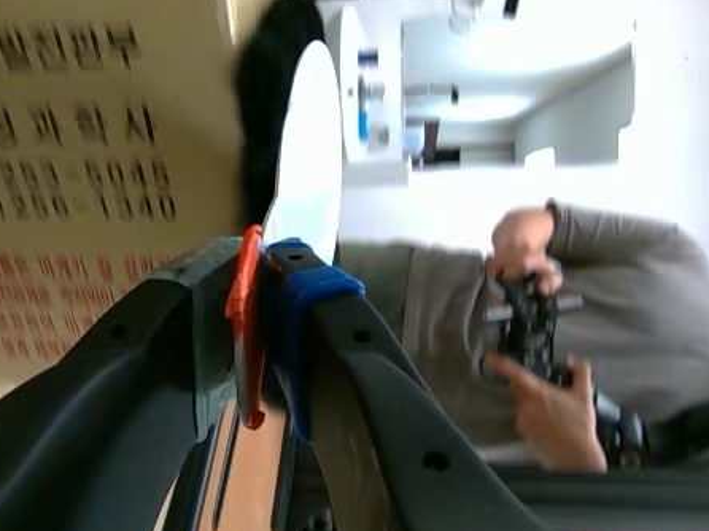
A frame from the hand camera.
spatial distance the surface at (x=685, y=167) to the surface at (x=604, y=143):
0.29 meters
distance from camera to the surface at (x=612, y=201):
2.33 meters
the surface at (x=96, y=228) → the surface at (x=514, y=350) length:
0.82 meters
viewer distance to the surface at (x=412, y=186):
2.39 meters
